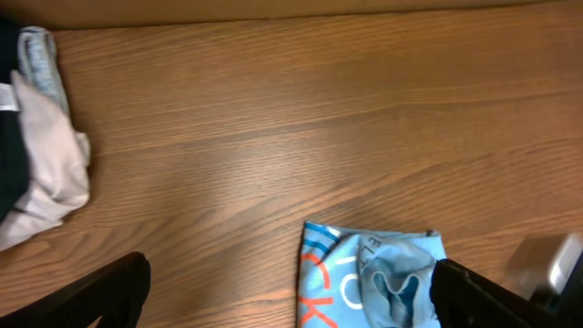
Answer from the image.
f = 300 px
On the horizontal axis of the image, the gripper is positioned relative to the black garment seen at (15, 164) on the right.
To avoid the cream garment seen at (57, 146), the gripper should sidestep right.
